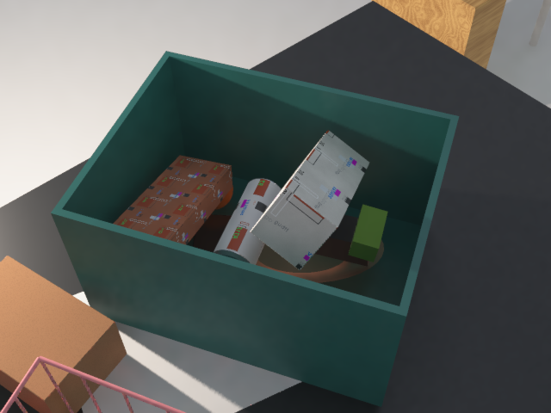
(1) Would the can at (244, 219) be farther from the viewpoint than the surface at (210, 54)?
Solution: no
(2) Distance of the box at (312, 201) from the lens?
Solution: roughly 73.1 centimeters
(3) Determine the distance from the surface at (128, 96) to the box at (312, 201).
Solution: roughly 163.7 centimeters
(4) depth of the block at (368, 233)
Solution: roughly 81.3 centimeters
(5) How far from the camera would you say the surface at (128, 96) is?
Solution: roughly 224.4 centimeters
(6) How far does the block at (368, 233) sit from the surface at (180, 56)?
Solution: roughly 35.5 centimeters
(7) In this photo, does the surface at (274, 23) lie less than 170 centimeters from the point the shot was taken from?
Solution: no
